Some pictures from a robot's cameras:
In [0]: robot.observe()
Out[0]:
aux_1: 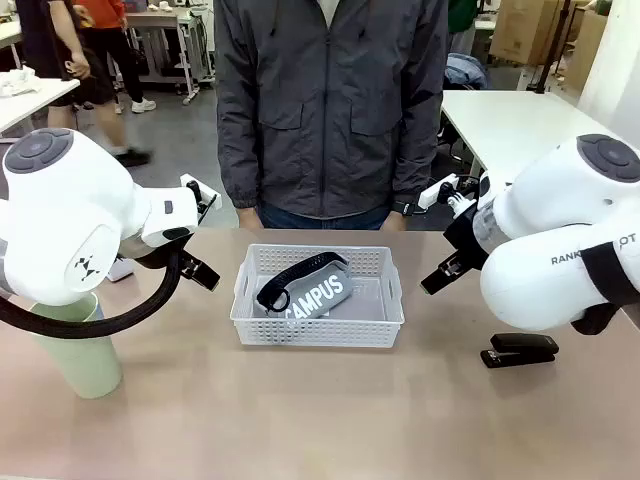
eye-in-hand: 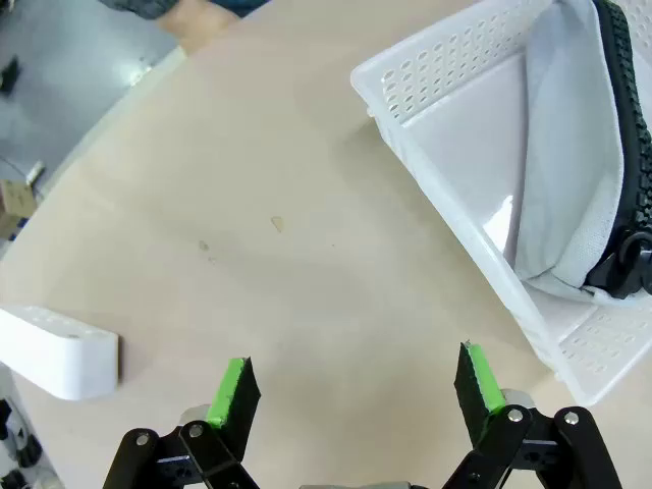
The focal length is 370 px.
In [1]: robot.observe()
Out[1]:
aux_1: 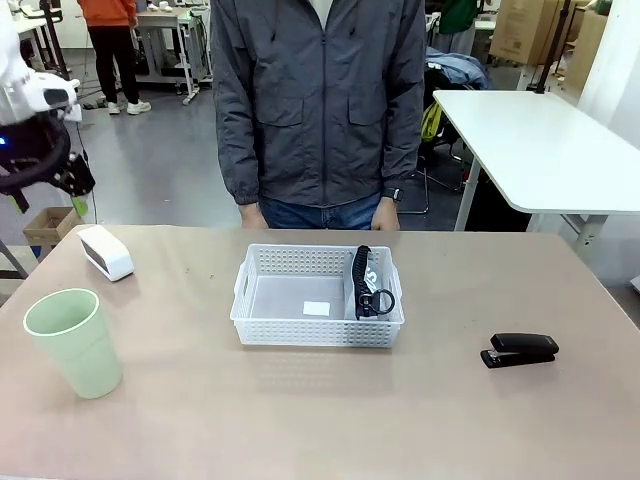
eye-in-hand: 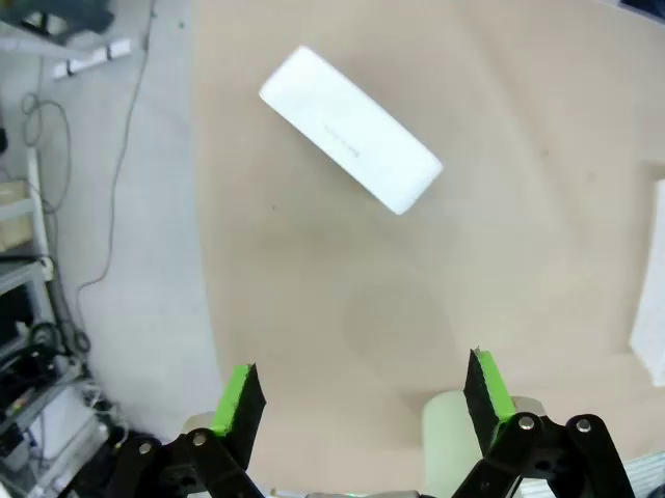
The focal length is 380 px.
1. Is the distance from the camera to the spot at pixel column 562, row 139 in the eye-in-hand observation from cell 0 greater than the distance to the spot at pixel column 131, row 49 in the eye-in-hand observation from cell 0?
no
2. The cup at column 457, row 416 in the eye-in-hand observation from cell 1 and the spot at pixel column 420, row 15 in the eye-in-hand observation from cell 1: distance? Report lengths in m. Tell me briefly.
Roughly 0.372m.
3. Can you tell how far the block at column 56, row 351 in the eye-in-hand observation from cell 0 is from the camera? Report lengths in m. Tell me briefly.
Roughly 0.208m.
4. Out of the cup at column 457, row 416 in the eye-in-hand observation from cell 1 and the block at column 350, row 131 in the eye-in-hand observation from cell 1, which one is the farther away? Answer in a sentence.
The cup is further.
